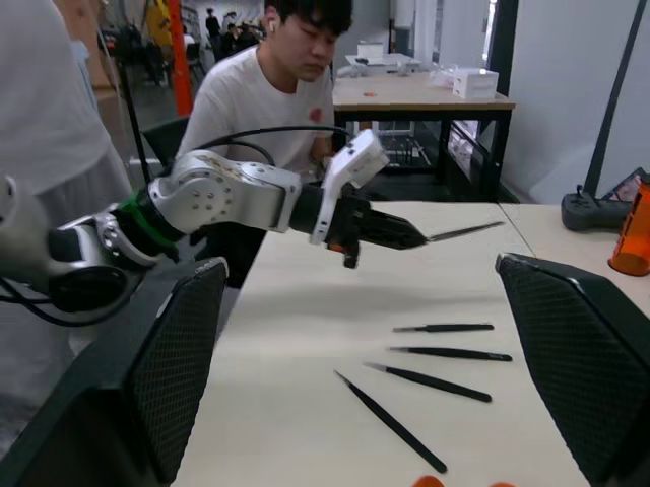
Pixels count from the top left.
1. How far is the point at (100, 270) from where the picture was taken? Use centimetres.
Around 33.5 cm.
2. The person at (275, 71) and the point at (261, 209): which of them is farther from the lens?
The person at (275, 71).
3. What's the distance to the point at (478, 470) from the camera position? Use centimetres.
About 29.1 cm.
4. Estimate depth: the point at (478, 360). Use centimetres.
Looks like 38.8 cm.
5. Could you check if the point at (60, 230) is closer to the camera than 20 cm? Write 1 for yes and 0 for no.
0
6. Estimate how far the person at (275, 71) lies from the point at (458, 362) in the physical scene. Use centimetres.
Approximately 77.2 cm.
